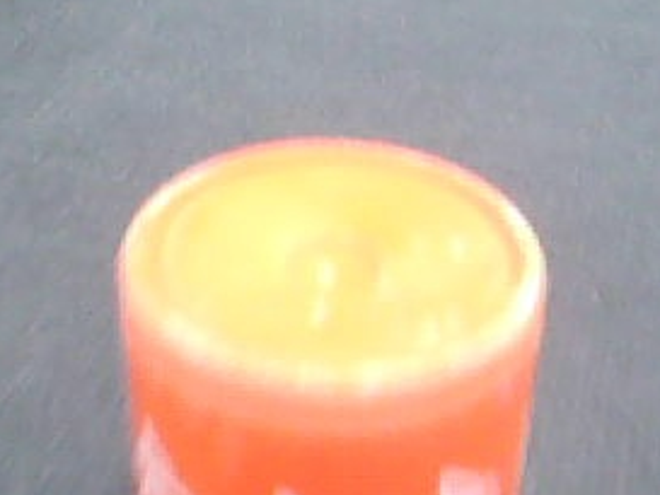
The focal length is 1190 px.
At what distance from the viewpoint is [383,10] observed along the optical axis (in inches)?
13.97

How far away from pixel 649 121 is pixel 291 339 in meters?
0.224

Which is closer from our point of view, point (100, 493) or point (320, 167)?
point (320, 167)

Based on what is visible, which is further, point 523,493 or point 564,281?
point 564,281

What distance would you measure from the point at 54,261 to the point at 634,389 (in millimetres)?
115

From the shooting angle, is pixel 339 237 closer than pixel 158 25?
Yes

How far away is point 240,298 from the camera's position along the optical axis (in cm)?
11.6

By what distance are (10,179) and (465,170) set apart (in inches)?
4.12

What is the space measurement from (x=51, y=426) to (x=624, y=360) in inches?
4.20

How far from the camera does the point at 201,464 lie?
10.3 cm

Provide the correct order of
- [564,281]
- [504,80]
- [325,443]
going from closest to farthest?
1. [325,443]
2. [564,281]
3. [504,80]

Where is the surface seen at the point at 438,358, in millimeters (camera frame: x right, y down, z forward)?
(10, 10, 107)

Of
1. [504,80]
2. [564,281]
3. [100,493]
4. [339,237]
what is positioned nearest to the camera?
[339,237]

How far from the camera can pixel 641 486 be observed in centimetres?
20.1

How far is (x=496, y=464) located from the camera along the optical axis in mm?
111

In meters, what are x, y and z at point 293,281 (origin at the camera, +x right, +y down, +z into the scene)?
(-0.004, 0.003, 0.124)

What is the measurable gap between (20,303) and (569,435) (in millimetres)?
105

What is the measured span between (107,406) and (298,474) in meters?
0.111

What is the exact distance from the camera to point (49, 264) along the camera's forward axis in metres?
0.241

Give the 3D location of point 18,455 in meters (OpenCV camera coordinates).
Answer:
(-0.050, 0.033, 0.192)

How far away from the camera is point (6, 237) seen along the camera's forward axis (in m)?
0.247

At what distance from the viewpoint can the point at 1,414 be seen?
0.202 meters

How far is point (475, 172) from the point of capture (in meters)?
0.281
